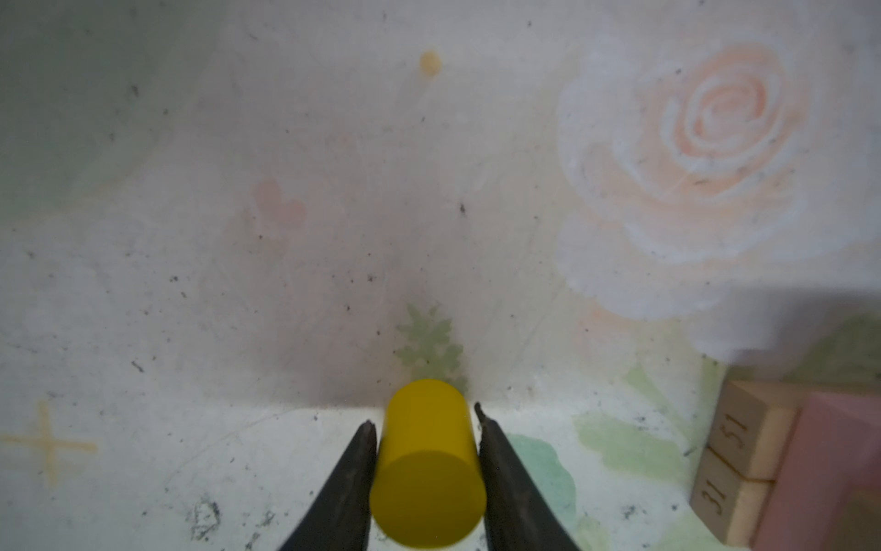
**how far is the yellow cylinder near 428,458 away from the gripper tips
Answer in millimeters. No need to be exact.**
I estimate 19 mm.

